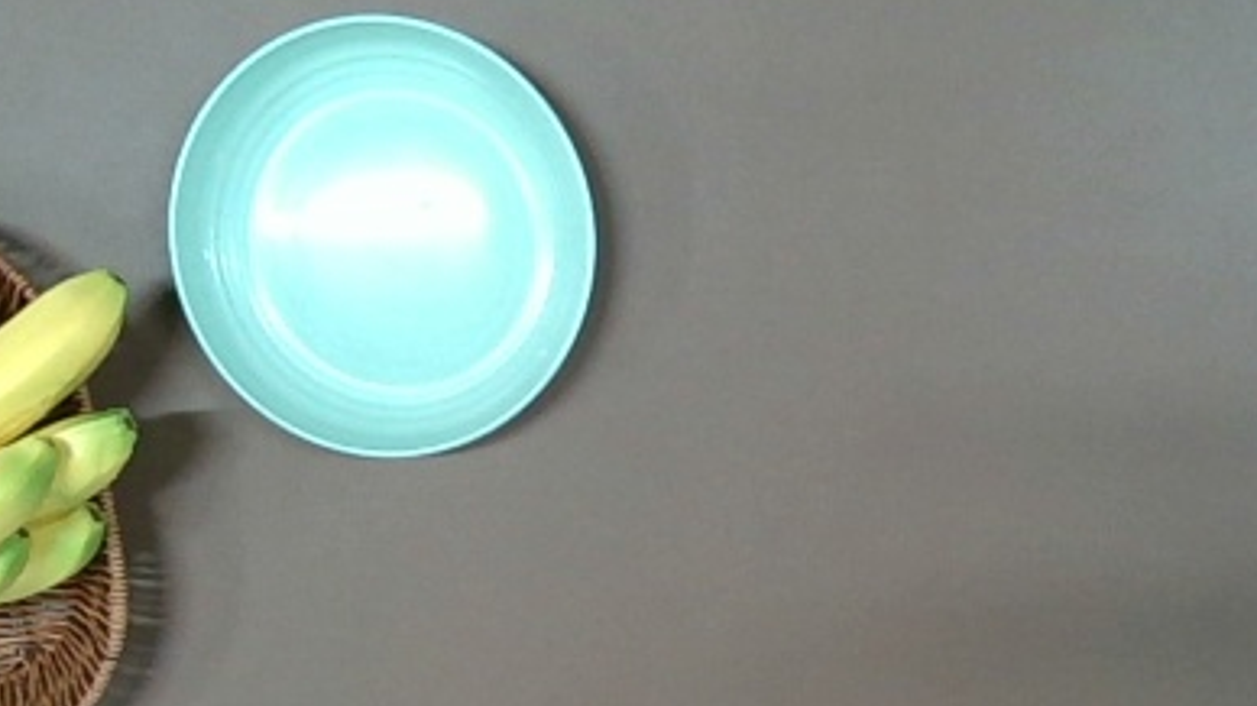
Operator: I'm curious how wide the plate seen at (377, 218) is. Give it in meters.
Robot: 0.197
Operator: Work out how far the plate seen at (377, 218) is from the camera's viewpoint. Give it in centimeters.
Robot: 59.0
